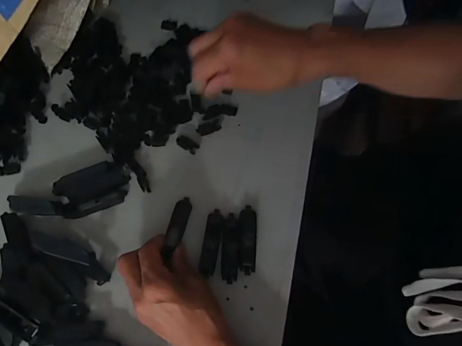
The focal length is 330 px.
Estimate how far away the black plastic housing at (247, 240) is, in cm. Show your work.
Edge pixels: (247, 205), (247, 275)
Physical span ≈ 7.7 cm
Span in the image = 275 - 205 = 70 px
Distance from the camera = focal length × physical span / span in the image = 330 × 7.7 / 70 = 36.3 cm
